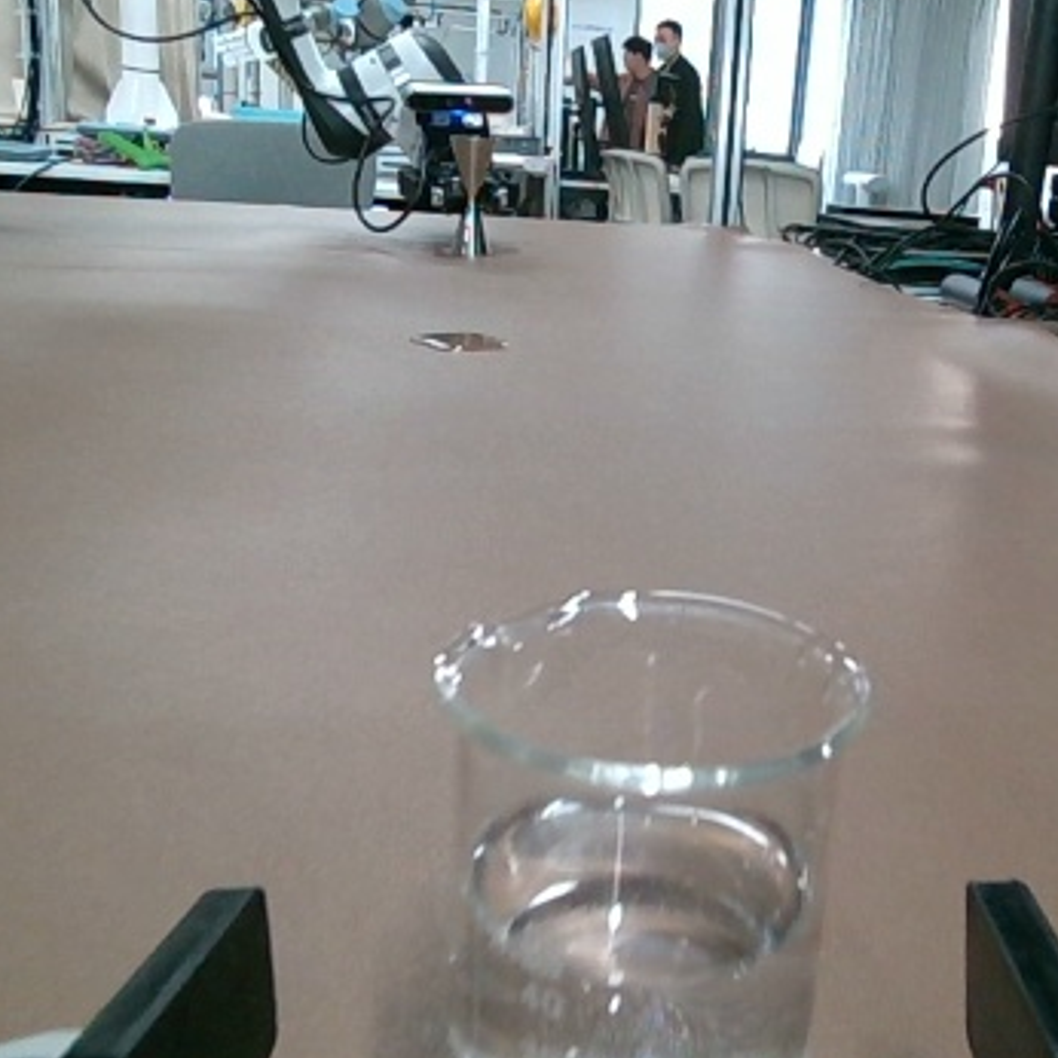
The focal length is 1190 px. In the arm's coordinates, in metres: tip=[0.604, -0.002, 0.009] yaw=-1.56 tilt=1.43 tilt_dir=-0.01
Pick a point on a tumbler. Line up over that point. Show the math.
Tumbler: pixel (649, 802)
Going straight down, the gripper lands at: (621, 930)
Error right in the picture ≈ 0.002 m
Error up in the picture ≈ 0.038 m
Picture right, in the arm's axes = (cos(yaw), sin(yaw)) = (cos(-1.56), sin(-1.56)) = (0.011, -1.000)
Picture up, in the arm's axes = (-sin(yaw), cos(yaw)) = (1.000, 0.011)
Move = error right × picture right + error up × picture up = 0.002 × (0.011, -1.000) + 0.038 × (1.000, 0.011) = (0.038, -0.002) m
Target = tip + move = (0.604, -0.002) + (0.038, -0.002) = (0.642, -0.004) m
Length of the move = √(0.038² + (-0.002)²) = 0.038 m
Already lined up (within 0.02 m)? 0.038 ≥ 0.02, so no
